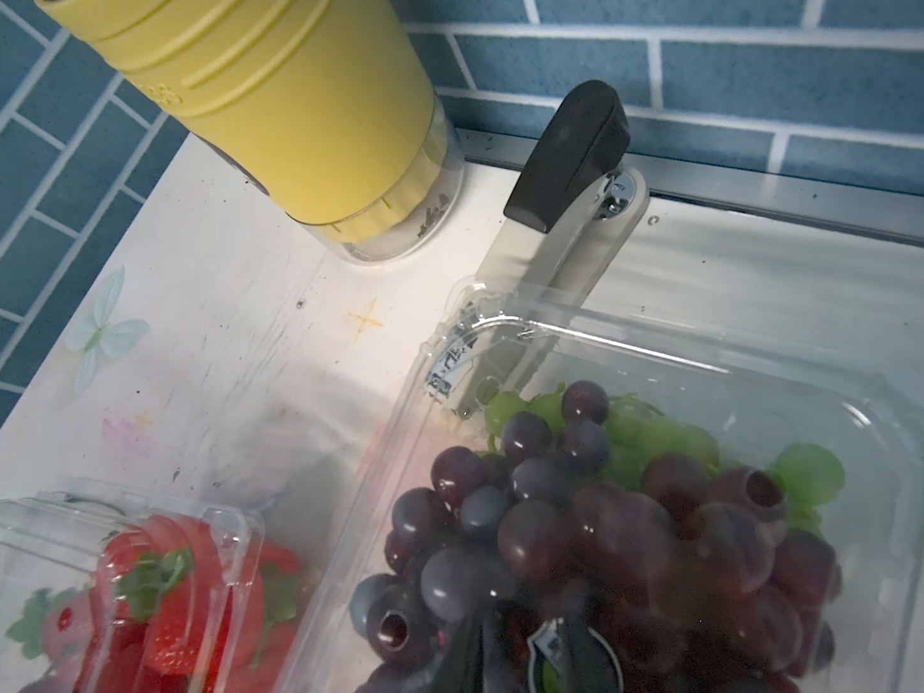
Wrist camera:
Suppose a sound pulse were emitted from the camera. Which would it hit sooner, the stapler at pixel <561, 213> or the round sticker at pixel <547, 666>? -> The round sticker.
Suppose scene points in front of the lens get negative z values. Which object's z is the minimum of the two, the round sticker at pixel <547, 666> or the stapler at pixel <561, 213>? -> The stapler.
